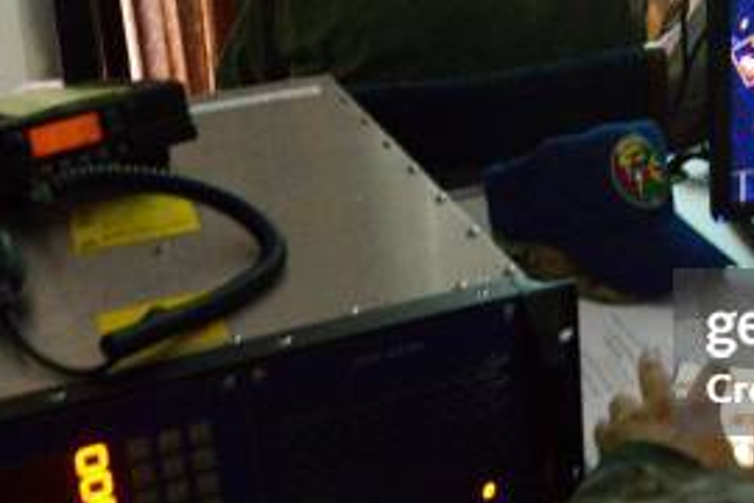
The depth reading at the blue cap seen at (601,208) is 1.36m.
